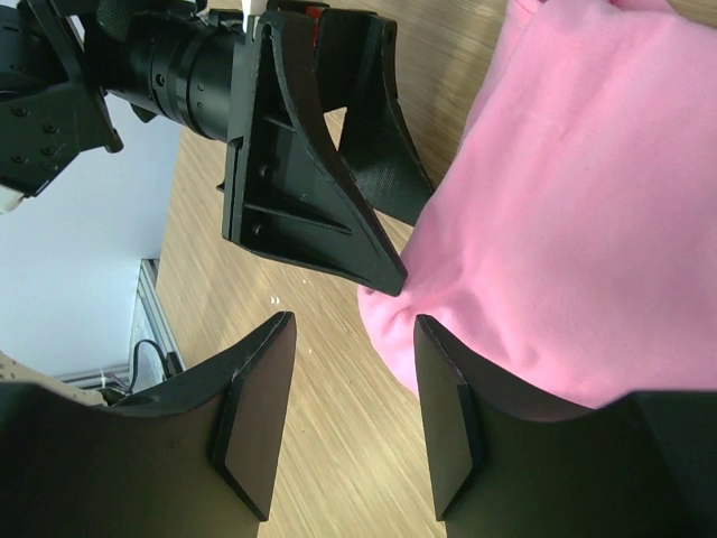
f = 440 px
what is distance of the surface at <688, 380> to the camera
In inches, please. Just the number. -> 5
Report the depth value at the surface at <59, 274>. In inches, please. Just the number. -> 29
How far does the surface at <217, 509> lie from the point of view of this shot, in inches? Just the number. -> 3
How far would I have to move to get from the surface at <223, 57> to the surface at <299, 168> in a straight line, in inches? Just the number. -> 3
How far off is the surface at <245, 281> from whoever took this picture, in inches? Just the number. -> 18
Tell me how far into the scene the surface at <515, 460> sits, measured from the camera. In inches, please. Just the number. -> 2
